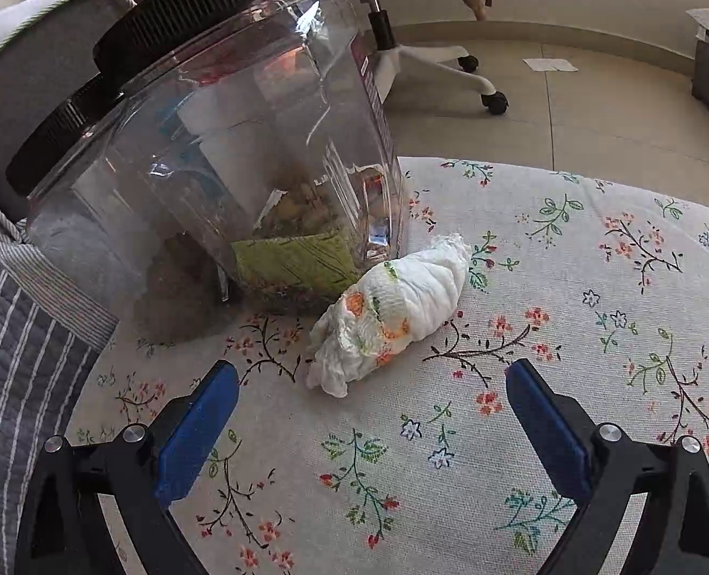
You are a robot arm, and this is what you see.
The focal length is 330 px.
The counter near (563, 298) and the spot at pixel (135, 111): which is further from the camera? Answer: counter near (563, 298)
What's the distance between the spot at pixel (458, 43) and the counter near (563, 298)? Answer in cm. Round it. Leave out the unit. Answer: 137
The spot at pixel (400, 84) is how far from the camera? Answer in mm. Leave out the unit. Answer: 847
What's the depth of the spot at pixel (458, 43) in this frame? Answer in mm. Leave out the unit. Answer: 1029
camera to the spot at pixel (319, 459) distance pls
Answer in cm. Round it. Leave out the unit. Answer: 13
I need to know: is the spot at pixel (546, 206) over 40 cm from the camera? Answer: no
